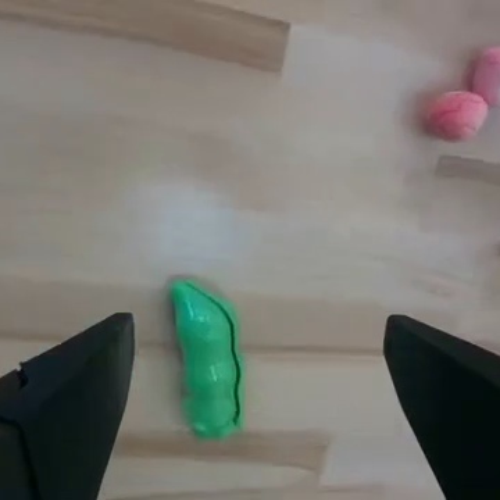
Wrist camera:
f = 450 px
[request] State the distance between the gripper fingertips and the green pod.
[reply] About 0.125 meters.
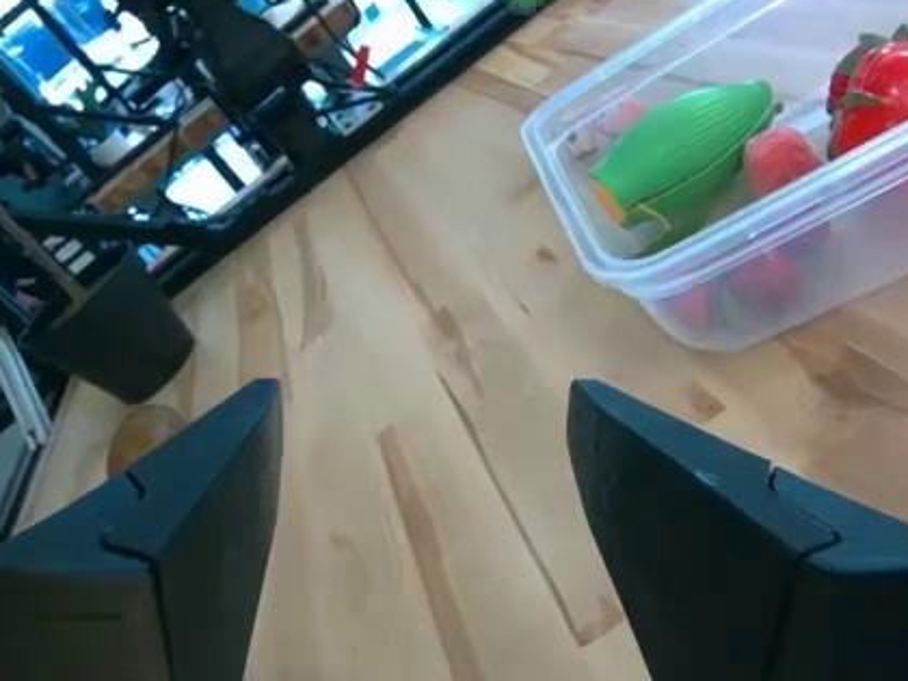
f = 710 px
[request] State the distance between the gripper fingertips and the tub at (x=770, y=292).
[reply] About 0.177 meters.
